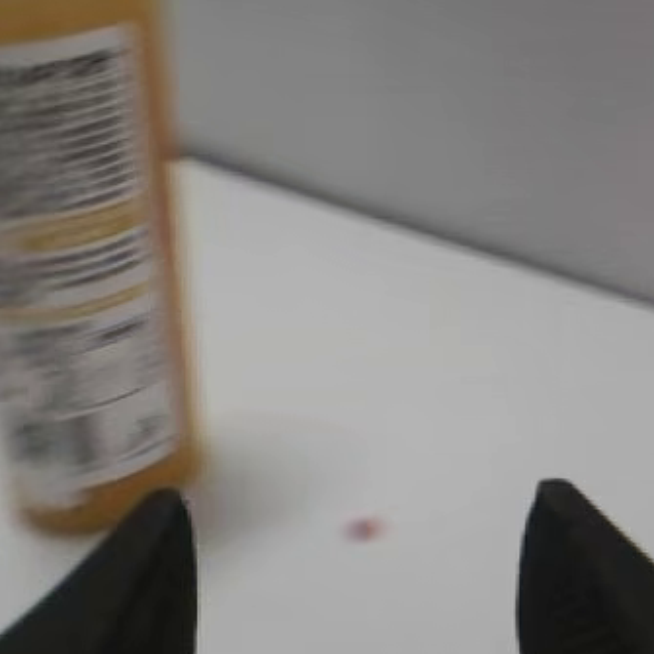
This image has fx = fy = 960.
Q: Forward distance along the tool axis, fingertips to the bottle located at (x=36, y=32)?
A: Around 0.094 m.
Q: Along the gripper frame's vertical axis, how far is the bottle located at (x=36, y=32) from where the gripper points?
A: Up 0.055 m.
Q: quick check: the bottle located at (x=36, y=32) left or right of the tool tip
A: Left.
